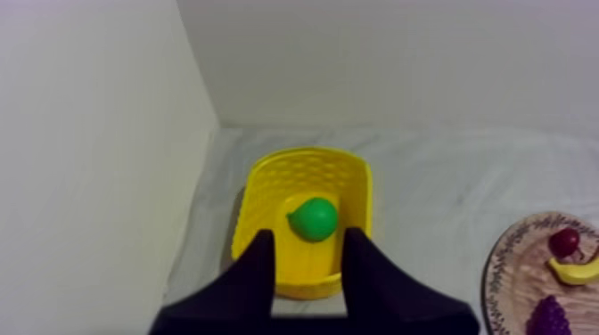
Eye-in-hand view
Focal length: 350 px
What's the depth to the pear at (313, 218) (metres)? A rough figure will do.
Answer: 0.56 metres
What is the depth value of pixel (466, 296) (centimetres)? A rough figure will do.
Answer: 48 centimetres
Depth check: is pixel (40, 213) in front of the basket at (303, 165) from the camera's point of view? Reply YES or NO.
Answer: YES
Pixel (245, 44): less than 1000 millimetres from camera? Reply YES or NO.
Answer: YES
